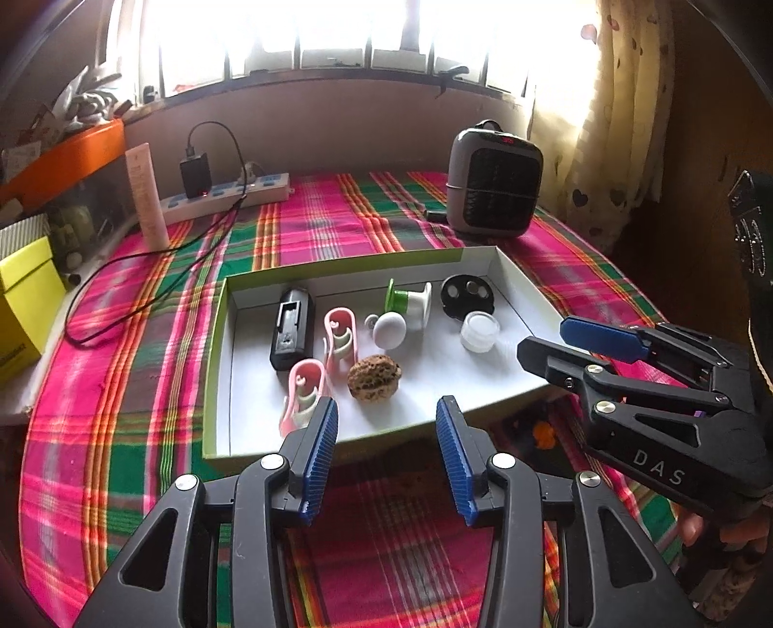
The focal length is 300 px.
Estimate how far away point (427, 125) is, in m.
0.52
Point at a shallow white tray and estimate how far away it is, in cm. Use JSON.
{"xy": [217, 367], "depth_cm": 16.0}
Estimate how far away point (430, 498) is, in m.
0.14
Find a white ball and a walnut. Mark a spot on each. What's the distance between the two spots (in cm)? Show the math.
White ball: at (391, 329), depth ≈ 19.7 cm
Walnut: at (374, 377), depth ≈ 16.3 cm
Offset across the image ≈ 2.8 cm
Depth offset = 19.7 − 16.3 = 3.4 cm
Distance = √(offset across the image² + depth offset²) = √(2.8² + 3.4²) = 4.4 cm
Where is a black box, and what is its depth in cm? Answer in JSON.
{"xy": [290, 333], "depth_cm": 18.7}
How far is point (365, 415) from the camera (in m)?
0.17
